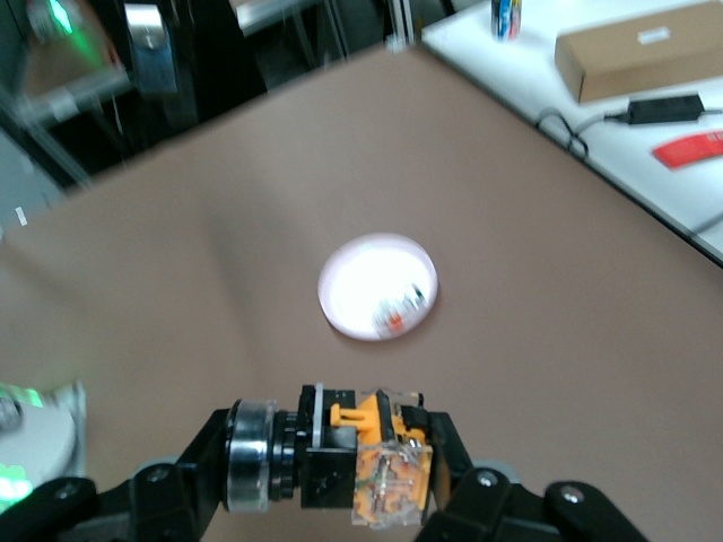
The camera sees the point at column 190, row 234 at a depth of 0.890 m.
Between the point at column 285, row 322 and the point at column 511, row 47, the object deeper in the scene is the point at column 511, row 47.
Behind the switch at column 359, row 461, at a greater camera distance, sits the point at column 485, row 247, by 0.569 m.
A straight line from the point at column 485, row 247 to the switch at column 359, row 461 would be 0.609 m long.
The actual distance between the point at column 511, row 421 and the point at column 190, row 234 is close to 0.693 m.
From where the picture was taken, the point at column 511, row 421 is about 0.537 m away.
Along the camera's viewing axis, the point at column 630, row 264 is 0.625 m out.
